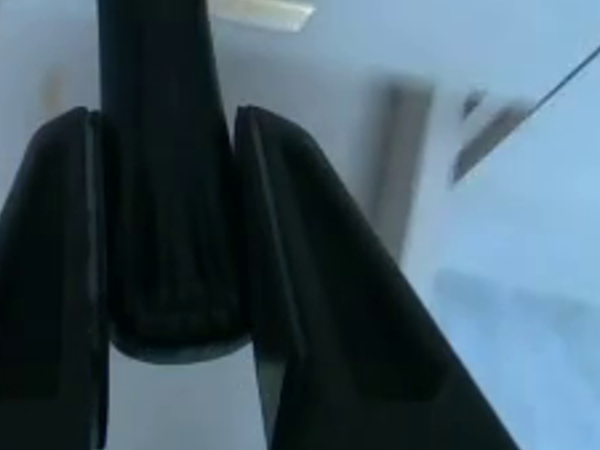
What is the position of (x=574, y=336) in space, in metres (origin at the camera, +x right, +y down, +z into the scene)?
(0.283, 0.117, 1.033)

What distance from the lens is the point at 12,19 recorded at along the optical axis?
64.0 cm

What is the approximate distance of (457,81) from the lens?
477 millimetres

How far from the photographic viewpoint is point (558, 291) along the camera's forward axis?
90.3 cm

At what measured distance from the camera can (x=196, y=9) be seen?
135mm

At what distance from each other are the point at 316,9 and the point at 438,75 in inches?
3.40

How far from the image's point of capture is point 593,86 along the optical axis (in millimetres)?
455

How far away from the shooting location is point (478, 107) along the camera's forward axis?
532 mm

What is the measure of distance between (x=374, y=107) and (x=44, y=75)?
0.249m

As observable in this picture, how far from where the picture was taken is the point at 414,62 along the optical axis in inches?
18.07

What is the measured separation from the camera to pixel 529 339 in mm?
1028

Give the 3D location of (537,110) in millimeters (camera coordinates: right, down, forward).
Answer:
(121, -62, 495)

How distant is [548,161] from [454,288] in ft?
1.556

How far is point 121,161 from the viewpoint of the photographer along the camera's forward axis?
0.403 ft

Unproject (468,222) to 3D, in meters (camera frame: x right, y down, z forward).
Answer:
(0.125, -0.004, 0.728)
